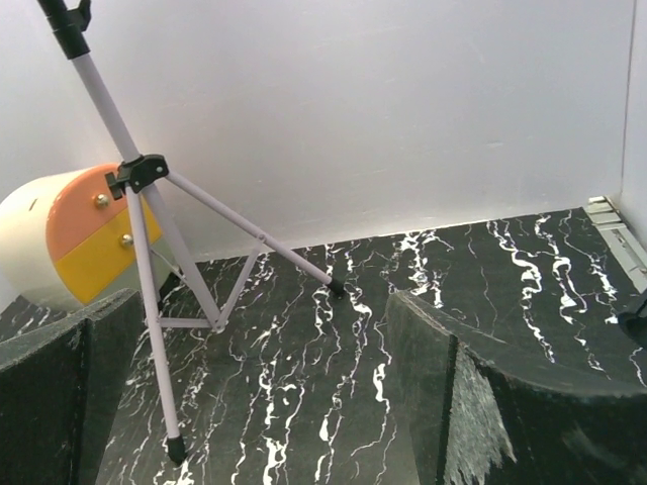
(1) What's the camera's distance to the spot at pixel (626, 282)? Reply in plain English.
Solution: Looking through the camera, the spot at pixel (626, 282) is about 0.536 m away.
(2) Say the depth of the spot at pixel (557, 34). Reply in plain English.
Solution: The spot at pixel (557, 34) sits 0.581 m from the camera.
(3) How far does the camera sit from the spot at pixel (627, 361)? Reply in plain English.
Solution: The estimated depth of the spot at pixel (627, 361) from the camera is 0.453 m.
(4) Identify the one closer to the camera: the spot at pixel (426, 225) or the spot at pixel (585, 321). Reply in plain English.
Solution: In this photo, of the spot at pixel (426, 225) and the spot at pixel (585, 321), the one closer to the camera is the spot at pixel (585, 321).
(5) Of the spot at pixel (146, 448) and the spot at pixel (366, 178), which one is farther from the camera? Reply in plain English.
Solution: From the camera's viewpoint, the farther of the spot at pixel (366, 178) and the spot at pixel (146, 448) is the spot at pixel (366, 178).
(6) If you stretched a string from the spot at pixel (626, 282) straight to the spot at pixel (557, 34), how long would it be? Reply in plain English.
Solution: Going straight from the spot at pixel (626, 282) to the spot at pixel (557, 34) covers 0.318 m.
